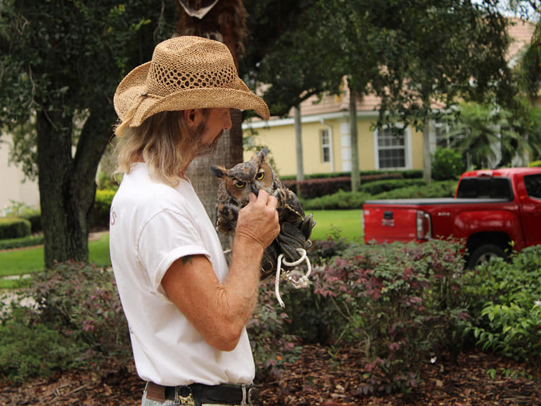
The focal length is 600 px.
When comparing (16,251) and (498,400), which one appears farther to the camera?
(16,251)

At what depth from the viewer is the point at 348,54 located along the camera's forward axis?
908 cm

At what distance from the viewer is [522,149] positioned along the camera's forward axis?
90.9 ft

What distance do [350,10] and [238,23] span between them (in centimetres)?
390

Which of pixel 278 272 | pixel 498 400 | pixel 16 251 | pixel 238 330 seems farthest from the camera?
pixel 16 251

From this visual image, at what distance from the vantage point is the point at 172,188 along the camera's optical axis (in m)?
1.78

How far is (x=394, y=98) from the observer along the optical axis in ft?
26.0

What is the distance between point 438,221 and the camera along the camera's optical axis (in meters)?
8.62

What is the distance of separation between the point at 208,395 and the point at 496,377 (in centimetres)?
381

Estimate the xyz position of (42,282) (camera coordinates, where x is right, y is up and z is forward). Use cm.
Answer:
(-219, -77, 576)

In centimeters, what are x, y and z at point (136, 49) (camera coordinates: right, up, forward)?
(-177, 204, 792)

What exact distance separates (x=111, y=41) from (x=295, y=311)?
350cm

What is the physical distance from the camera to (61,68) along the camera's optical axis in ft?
22.4

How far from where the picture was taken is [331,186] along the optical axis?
2774cm

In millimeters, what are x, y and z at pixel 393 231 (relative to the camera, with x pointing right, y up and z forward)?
(1827, -419, 8835)

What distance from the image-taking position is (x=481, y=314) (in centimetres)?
510

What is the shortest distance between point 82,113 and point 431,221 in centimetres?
588

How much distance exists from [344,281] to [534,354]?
62.4 inches

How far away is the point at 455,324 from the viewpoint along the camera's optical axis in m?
5.13

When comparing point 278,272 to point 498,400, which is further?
point 498,400

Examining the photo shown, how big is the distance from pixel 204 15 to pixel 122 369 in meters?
3.11

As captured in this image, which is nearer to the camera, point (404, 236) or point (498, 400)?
point (498, 400)

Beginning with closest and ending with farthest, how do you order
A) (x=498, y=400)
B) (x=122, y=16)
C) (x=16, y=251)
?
(x=498, y=400)
(x=122, y=16)
(x=16, y=251)
